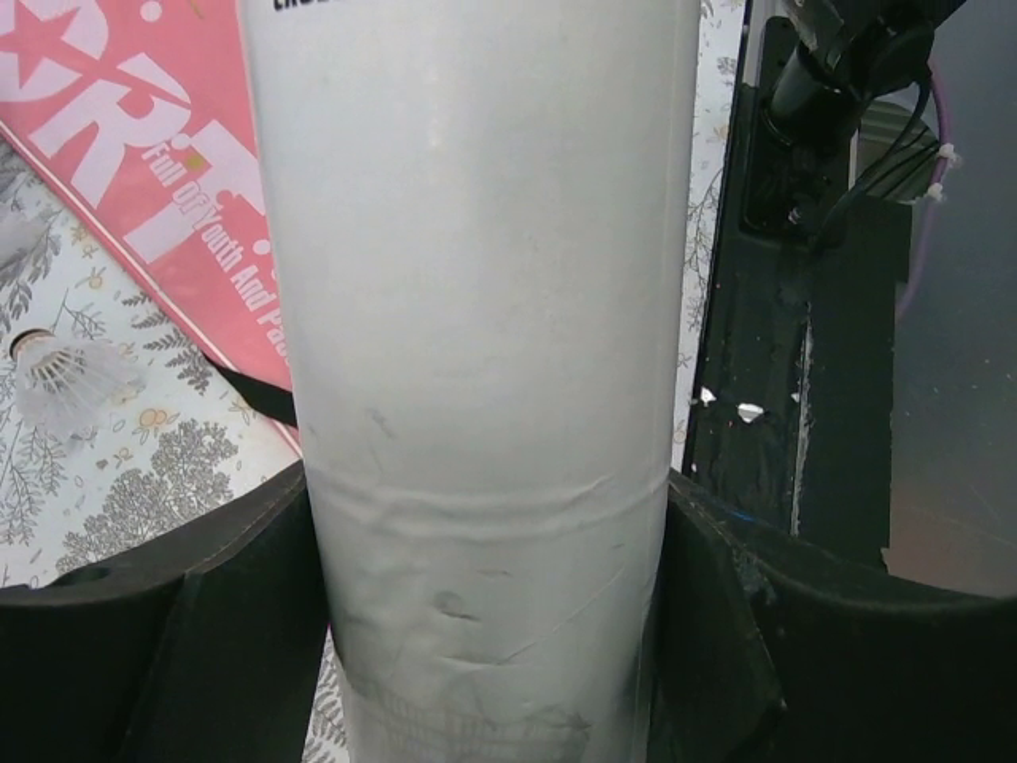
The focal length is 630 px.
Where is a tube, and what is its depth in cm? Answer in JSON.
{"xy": [474, 159], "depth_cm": 6.6}
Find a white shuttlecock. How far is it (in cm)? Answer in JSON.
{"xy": [69, 380], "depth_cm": 38.7}
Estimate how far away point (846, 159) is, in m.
0.44
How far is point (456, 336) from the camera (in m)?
0.07
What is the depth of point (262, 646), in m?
0.10
